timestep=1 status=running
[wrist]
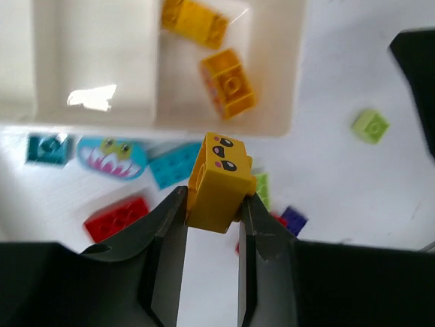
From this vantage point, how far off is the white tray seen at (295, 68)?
Approx. 24.3 centimetres
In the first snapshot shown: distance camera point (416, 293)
Approx. 3.2 centimetres
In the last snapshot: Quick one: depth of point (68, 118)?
Approx. 23.9 centimetres
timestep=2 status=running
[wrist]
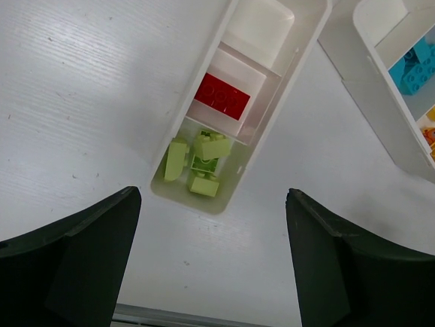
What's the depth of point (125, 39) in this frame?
Approx. 31.6 centimetres
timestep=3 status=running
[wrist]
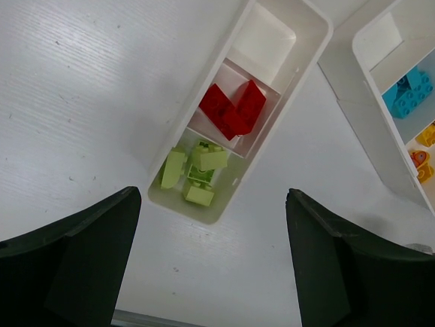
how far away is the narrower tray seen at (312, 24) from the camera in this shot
Approx. 32.7 centimetres
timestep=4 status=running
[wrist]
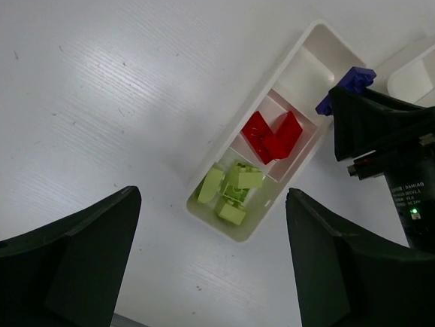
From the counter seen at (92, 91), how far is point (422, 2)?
Approx. 46.2 centimetres
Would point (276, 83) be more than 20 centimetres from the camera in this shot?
Yes
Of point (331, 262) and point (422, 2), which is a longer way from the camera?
Point (422, 2)
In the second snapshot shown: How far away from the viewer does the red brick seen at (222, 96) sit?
Approx. 33.1 centimetres
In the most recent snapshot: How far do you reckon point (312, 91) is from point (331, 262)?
Approx. 35.4 centimetres
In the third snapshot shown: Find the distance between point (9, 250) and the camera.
Approx. 7.1 centimetres
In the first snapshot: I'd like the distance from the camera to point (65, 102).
Approx. 27.7 centimetres
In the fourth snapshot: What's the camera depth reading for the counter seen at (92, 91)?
Approx. 35.1 centimetres
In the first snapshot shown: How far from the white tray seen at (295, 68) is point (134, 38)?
Approx. 15.4 centimetres
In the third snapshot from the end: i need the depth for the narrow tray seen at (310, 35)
Approx. 30.9 centimetres
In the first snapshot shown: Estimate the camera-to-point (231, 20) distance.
Approx. 30.4 centimetres
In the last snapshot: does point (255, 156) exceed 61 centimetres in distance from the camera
No
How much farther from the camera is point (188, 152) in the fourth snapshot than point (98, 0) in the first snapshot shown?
12.1 centimetres
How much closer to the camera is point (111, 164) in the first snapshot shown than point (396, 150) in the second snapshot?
14.4 centimetres
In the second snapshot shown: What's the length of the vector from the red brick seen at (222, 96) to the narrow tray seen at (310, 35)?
Approx. 11.3 centimetres
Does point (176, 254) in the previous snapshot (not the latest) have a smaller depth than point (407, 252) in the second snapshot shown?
No
